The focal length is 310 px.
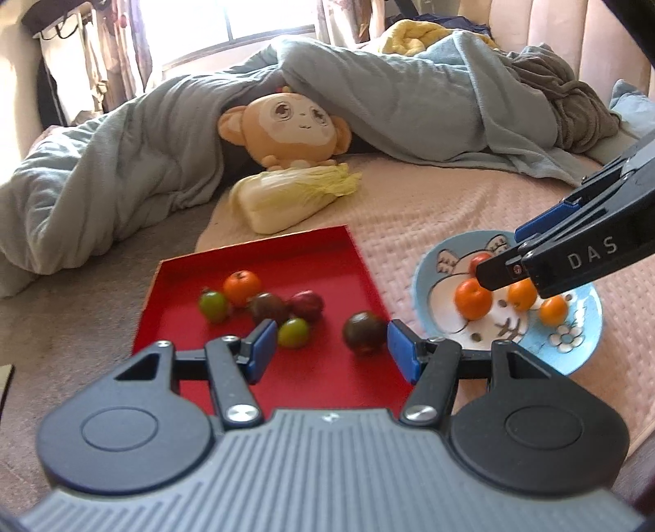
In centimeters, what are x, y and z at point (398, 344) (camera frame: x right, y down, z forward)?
(2.9, 4.0, 12.6)

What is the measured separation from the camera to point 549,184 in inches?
17.22

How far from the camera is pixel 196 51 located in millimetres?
1777

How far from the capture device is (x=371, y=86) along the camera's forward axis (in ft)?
1.688

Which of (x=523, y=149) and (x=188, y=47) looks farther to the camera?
(x=188, y=47)

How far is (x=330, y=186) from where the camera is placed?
16.88 inches

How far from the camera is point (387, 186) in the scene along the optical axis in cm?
48.8

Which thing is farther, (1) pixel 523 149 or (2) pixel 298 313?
(1) pixel 523 149

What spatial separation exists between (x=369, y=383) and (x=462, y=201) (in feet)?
1.029

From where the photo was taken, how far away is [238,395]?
69mm

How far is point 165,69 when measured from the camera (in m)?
1.774

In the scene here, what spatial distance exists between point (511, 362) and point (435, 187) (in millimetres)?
426

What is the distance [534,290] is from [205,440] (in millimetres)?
301

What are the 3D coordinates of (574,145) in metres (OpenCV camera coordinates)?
(0.586, -0.257, 0.523)

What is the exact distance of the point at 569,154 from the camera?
1.591 feet

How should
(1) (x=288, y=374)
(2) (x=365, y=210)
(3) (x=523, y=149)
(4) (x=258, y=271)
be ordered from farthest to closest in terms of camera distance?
1. (3) (x=523, y=149)
2. (2) (x=365, y=210)
3. (4) (x=258, y=271)
4. (1) (x=288, y=374)

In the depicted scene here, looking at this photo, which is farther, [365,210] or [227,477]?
[365,210]

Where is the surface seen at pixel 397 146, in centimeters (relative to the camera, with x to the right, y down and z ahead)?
(12.5, -20.1, 54.4)

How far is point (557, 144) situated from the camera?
1.707 ft

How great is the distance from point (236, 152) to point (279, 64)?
20.4 cm

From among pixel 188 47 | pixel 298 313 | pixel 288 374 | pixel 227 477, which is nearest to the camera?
pixel 227 477

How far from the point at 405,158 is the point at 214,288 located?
0.416 meters

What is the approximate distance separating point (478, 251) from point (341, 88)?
0.389 metres
